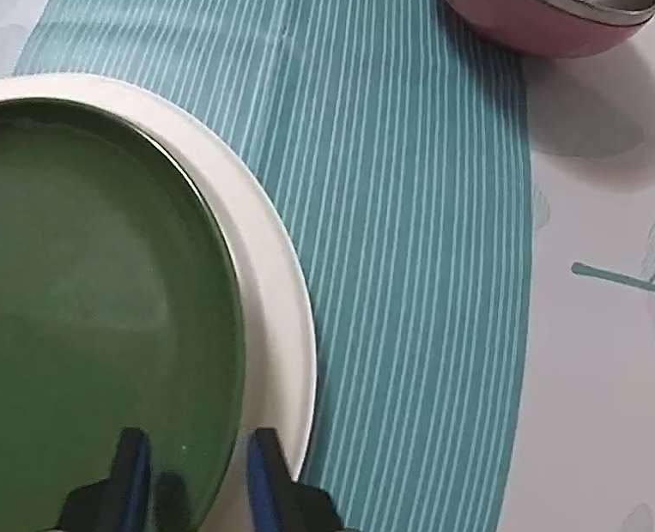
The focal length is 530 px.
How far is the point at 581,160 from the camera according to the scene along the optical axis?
209 mm

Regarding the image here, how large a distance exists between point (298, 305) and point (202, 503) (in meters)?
0.066

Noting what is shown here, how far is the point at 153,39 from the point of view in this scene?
0.204 meters

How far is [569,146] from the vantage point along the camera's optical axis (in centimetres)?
21.1

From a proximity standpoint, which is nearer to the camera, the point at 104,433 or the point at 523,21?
the point at 104,433

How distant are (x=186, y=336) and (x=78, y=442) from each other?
43 mm

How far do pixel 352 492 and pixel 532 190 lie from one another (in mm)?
133

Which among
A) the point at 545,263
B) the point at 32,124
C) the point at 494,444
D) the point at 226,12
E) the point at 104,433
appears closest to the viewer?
the point at 104,433

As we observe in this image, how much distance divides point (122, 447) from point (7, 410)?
5.7 centimetres

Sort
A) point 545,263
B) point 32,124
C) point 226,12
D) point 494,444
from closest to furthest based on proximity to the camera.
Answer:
point 32,124, point 494,444, point 545,263, point 226,12

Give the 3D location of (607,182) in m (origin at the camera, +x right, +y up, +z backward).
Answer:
(0.126, 0.038, -0.208)

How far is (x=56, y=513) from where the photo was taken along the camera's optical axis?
11.8 cm

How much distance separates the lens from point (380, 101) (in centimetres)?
20.5

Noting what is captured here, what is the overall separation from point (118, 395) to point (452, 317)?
4.46 inches

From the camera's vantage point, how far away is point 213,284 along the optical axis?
0.131m

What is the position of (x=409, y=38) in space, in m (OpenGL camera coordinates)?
(0.041, 0.100, -0.218)

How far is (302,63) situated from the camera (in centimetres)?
20.6

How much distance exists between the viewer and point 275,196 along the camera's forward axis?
0.185m

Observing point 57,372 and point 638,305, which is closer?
point 57,372

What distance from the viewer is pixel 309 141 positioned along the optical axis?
0.195 metres

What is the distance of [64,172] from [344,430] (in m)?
0.121

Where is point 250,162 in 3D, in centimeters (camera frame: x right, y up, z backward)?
(-2.7, 3.8, -18.9)

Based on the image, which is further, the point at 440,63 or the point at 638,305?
the point at 440,63
